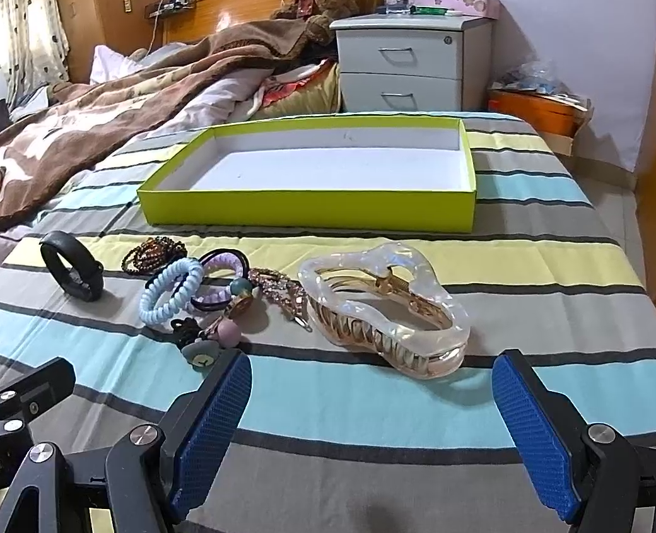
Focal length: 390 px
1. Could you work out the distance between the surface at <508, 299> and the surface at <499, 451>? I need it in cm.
About 9.4 centimetres
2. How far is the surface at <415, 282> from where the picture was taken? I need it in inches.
About 7.2 inches
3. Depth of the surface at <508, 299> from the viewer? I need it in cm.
About 20.5 centimetres
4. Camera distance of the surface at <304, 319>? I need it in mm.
About 216 millimetres
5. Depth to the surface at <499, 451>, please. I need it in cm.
About 13.9 centimetres
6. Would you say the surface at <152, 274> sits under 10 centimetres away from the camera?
No
